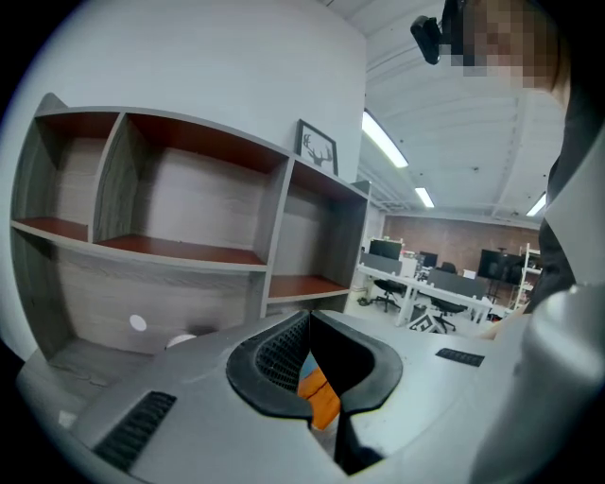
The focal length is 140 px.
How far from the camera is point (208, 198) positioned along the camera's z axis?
0.282 m

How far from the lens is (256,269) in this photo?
9.41 inches

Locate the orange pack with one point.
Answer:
(319,402)

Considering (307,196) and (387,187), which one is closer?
(307,196)

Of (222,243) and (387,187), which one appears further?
(387,187)

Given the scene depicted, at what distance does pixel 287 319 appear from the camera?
9.6 centimetres

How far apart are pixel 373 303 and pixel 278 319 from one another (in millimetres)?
3128

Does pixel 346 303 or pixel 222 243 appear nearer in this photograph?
pixel 222 243

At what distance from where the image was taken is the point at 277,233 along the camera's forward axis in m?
0.250

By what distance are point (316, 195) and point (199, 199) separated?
32.3cm

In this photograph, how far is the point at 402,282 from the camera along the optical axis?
182.6 centimetres

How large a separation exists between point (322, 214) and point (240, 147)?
0.311 m

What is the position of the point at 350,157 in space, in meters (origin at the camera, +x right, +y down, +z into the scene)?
(0.173, -0.333, 0.504)

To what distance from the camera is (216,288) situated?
318mm

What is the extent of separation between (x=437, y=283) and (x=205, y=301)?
95.29 inches

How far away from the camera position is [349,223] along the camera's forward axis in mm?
430

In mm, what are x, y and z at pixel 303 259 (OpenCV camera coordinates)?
(-7, 57, 451)

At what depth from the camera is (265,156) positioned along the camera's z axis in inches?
9.79
